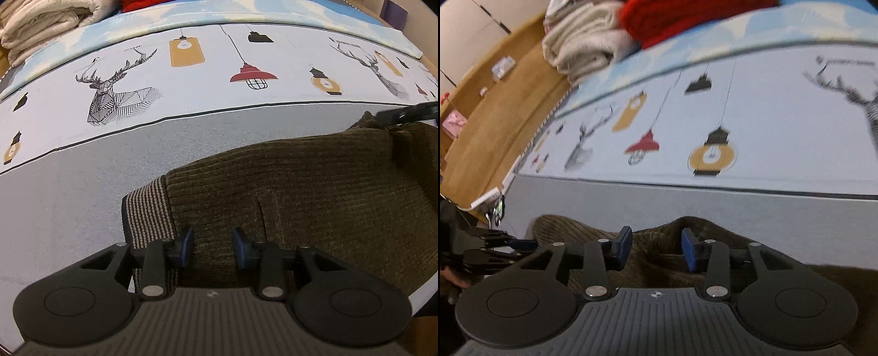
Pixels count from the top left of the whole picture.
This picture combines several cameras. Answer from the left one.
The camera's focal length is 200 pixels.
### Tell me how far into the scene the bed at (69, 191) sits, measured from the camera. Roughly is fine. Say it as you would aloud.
Two hundred three millimetres.

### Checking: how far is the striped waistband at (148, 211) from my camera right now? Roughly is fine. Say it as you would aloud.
One hundred thirty-four millimetres.

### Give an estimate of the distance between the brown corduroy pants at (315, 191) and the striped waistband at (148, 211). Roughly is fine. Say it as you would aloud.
One hundred thirty-seven millimetres.

